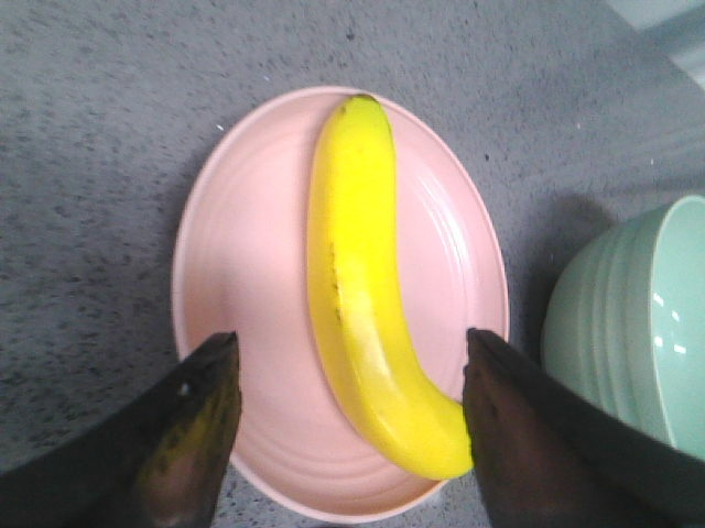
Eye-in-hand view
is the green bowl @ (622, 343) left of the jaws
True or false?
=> false
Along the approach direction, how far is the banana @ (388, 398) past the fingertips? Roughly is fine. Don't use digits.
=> nine centimetres
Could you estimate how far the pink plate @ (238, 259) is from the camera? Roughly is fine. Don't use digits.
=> twenty-three centimetres
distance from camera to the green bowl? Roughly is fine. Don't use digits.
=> twenty-seven centimetres
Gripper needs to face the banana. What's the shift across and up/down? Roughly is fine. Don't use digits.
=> right by two centimetres and down by seven centimetres
